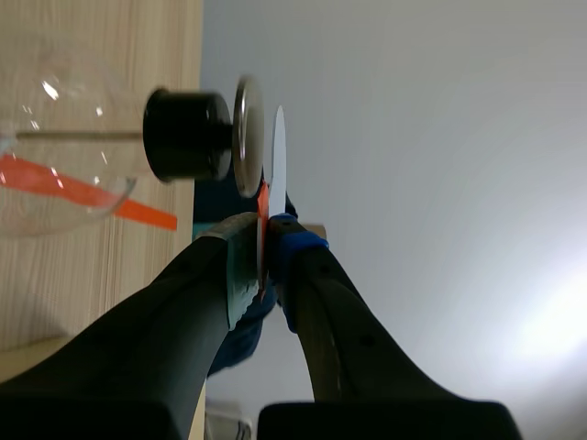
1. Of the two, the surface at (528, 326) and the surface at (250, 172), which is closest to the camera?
It looks like the surface at (250, 172) is nearer.
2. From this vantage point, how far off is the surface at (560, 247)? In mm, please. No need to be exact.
Its depth is about 1156 mm.
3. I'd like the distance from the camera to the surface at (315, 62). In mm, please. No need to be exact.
Around 806 mm.
